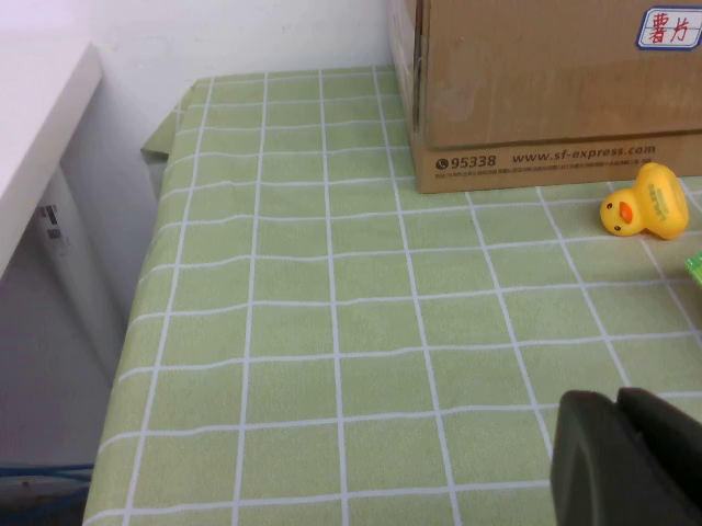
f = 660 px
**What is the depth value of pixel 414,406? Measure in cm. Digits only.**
33.8

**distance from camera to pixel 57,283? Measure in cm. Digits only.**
72.3

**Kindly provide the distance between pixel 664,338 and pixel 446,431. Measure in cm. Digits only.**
13.6

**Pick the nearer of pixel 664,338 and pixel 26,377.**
pixel 664,338

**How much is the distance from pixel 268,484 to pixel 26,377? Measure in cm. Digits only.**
73.2

